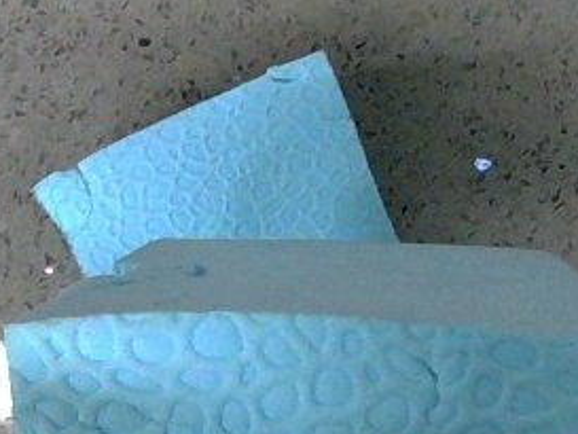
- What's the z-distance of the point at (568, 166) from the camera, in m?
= 0.221
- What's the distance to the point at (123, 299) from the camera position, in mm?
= 71
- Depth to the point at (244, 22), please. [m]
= 0.218
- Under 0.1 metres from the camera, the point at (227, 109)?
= no
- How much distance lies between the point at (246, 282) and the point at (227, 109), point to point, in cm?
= 8.4
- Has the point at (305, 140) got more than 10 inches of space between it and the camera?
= no
